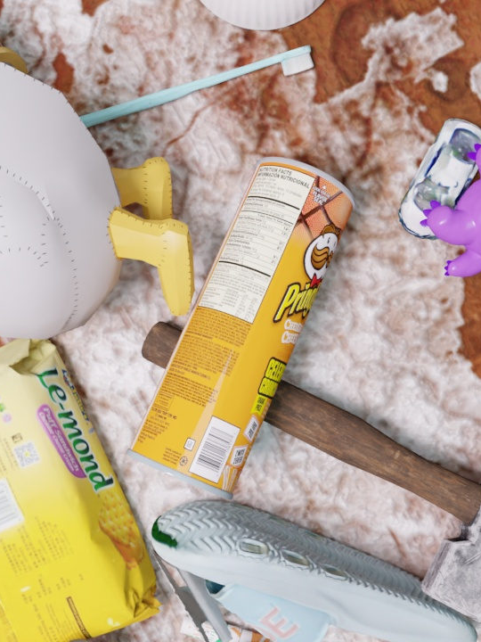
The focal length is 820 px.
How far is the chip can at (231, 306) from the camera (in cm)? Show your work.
Edge pixels: (313, 166), (177, 477)
Real size across the line of sight ≈ 22.6 cm
Size in pixels = √((313 − 177)² + (477 − 166)²) = 339 px
Distance = focal length × real size ÷ size in pixels = 820 × 22.6 ÷ 339 = 54.7 cm
